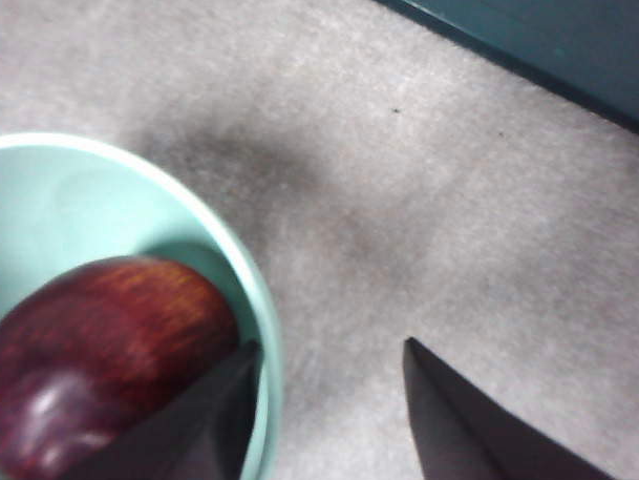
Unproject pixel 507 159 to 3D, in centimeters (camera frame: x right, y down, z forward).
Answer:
(6.0, -2.6, 15.0)

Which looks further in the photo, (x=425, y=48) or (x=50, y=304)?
(x=425, y=48)

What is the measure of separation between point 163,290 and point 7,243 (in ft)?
0.206

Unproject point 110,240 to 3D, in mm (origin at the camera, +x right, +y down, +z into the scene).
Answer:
(-68, 0, 157)

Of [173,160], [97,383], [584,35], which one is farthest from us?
[173,160]

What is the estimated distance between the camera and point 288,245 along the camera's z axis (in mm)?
160

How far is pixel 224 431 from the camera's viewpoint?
0.094 m

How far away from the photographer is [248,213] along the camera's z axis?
162 mm

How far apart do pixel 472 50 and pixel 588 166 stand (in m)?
0.051

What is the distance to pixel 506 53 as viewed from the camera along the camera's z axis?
5.68 inches

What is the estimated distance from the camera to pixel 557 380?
0.484ft

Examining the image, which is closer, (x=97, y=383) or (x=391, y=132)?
(x=97, y=383)

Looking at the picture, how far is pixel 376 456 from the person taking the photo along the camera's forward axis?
0.511 feet

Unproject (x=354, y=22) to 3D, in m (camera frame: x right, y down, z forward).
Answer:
(0.011, -0.072, 0.157)

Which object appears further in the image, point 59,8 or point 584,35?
point 59,8

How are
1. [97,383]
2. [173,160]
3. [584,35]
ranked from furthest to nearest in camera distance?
[173,160]
[584,35]
[97,383]

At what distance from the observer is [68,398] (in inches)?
3.85

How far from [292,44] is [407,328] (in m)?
0.102

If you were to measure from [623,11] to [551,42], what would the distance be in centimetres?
2.4

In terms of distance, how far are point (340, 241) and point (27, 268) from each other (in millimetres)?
101

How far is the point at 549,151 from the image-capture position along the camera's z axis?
14.8 centimetres

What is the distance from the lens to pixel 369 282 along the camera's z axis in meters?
0.156
